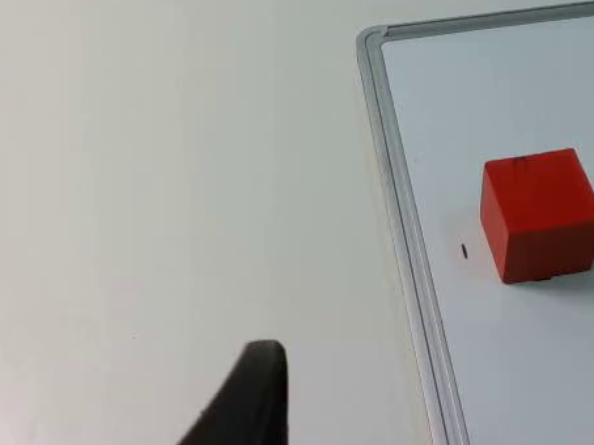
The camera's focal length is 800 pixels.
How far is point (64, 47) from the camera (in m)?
0.61
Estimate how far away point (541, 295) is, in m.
0.44
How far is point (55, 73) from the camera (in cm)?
59.2
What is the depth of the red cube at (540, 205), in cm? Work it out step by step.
Real span ≈ 6.9 cm
Edges: (532, 155), (552, 277)
Span in pixels = √((552 − 532)² + (277 − 155)²) = 124 px
Distance = focal length × real span / span in pixels = 800 × 6.9 / 124 = 44.5 cm
